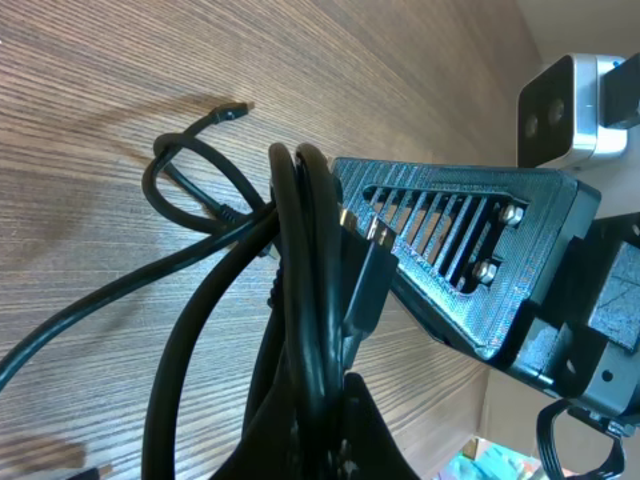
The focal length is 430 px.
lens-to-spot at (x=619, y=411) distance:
0.116 m
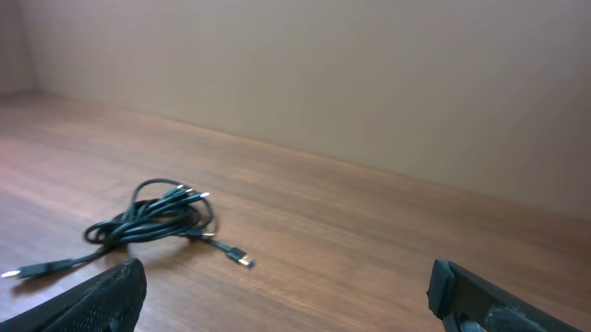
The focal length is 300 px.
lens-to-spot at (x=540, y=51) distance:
0.454 m
